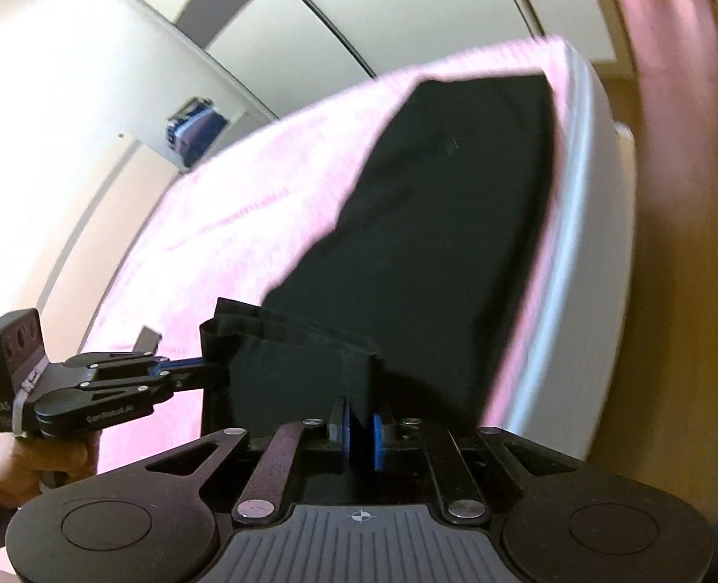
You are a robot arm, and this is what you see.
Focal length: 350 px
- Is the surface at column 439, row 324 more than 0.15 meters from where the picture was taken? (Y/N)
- Y
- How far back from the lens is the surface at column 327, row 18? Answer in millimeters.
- ~1462 millimeters
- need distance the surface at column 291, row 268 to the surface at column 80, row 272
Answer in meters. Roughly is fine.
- ~1.66 meters
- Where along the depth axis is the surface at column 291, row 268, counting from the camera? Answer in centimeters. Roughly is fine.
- ~40 centimeters
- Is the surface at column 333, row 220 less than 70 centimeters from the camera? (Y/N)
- Y
